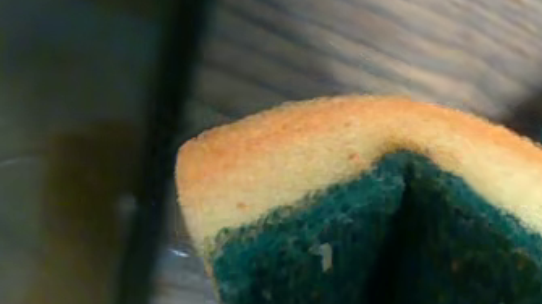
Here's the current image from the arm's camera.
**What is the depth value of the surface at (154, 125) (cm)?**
around 17.6 centimeters

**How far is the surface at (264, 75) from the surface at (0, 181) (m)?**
around 0.085 meters

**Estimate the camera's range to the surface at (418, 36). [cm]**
around 20.2 centimeters

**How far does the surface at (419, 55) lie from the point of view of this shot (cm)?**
around 20.2 centimeters

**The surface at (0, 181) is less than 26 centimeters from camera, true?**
yes

